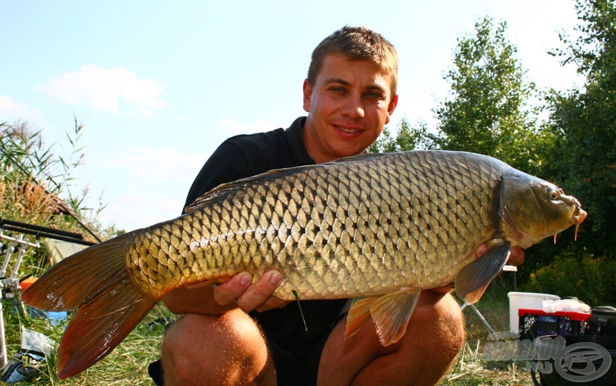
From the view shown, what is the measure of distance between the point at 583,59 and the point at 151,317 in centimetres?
895

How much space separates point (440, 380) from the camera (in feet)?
7.95

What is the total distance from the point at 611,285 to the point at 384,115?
7.52m

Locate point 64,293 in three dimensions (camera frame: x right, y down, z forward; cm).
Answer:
(-64, 26, 144)

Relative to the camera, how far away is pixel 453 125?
15.2 m

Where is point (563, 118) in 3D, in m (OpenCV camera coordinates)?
(4.39, -1.28, 9.41)

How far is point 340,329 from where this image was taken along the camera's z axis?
214 centimetres

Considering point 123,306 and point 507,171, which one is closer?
point 123,306

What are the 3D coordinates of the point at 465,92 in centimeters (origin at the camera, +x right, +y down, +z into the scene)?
(448, -286, 1555)

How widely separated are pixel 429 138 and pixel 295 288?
1722cm

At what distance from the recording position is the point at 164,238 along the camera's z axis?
59.1 inches

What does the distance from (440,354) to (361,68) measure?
122cm

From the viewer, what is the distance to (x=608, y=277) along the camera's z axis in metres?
8.36

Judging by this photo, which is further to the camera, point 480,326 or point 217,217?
point 480,326

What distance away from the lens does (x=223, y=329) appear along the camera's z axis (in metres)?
1.87

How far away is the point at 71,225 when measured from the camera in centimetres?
525

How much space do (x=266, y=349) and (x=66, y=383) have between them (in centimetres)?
138

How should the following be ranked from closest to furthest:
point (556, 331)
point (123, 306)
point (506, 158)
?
point (123, 306) → point (556, 331) → point (506, 158)

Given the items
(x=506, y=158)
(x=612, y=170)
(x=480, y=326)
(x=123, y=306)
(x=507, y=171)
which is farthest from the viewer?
(x=506, y=158)

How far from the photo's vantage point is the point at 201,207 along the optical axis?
1.57 metres

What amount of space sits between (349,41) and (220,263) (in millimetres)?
1309

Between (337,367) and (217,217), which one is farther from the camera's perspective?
(337,367)

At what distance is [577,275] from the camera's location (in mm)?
8523
